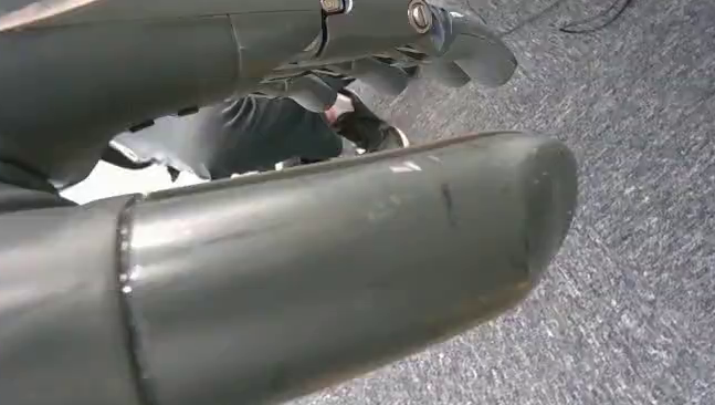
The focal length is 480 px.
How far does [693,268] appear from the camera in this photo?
0.535m

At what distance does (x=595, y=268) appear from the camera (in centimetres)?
62.1

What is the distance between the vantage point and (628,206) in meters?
0.626

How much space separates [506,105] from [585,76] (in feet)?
0.492

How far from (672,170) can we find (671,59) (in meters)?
0.197

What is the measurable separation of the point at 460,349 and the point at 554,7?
2.241 feet

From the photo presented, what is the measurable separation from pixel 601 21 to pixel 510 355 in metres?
0.601

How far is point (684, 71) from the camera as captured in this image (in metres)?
0.652

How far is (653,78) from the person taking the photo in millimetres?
685

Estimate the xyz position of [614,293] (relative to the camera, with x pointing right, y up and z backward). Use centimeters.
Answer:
(33.1, -11.7, -58.8)

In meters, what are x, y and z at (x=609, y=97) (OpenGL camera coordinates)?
(0.404, 0.167, -0.725)

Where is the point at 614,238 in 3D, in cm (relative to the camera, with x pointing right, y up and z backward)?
(35.0, -4.9, -62.0)

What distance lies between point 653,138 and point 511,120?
0.861 ft

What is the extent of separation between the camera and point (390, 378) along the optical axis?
781 millimetres

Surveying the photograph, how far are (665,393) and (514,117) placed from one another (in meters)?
0.511

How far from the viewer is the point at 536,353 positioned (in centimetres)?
62.7

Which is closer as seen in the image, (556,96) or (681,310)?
(681,310)

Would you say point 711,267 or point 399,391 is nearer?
point 711,267

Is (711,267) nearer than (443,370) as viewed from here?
Yes

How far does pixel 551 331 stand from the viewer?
0.625 meters

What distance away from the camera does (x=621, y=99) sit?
0.709m
